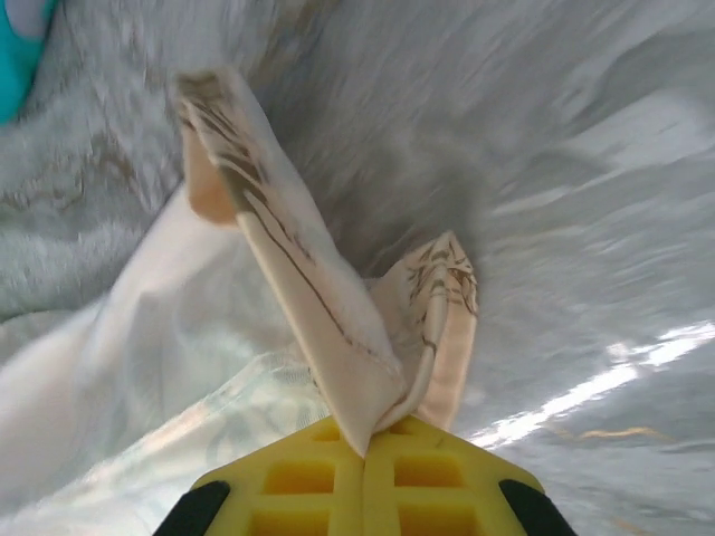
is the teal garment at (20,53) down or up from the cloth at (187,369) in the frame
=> up
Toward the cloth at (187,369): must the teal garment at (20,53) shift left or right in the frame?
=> right
